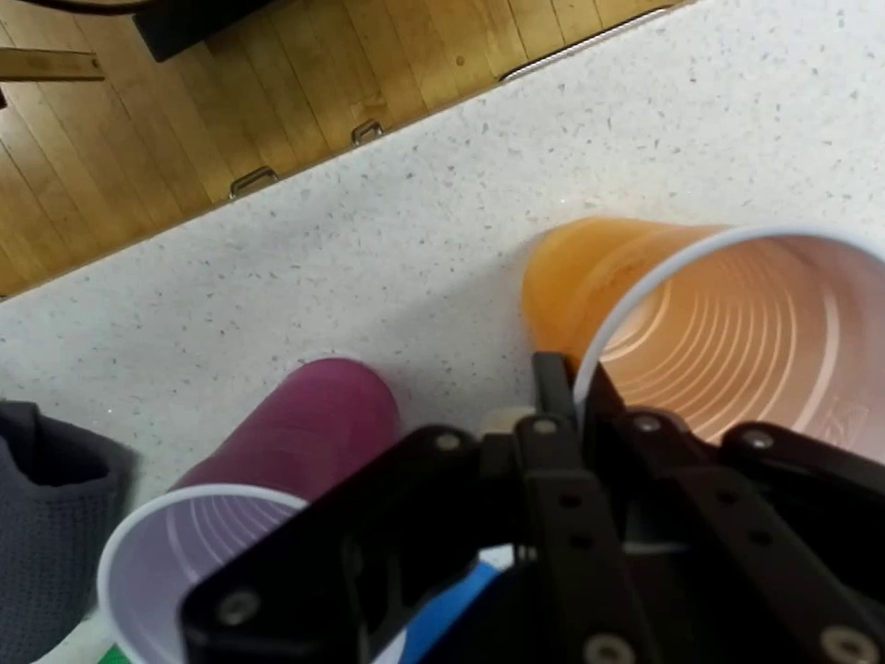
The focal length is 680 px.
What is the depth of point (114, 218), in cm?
121.6
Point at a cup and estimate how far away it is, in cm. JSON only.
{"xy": [317, 430], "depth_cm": 22.0}
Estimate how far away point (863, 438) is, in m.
0.172
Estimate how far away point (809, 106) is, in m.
0.243
